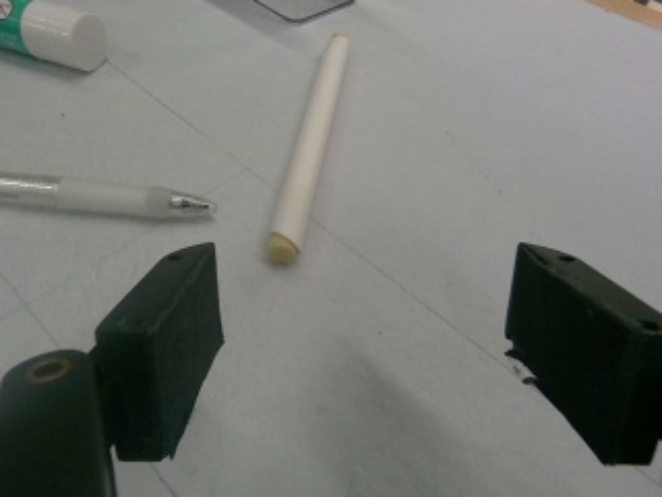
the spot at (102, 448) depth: 5.0 centimetres.
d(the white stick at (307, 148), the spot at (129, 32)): 13.3 centimetres.
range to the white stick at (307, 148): 18.7 centimetres.
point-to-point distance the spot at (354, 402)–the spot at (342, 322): 2.7 centimetres.
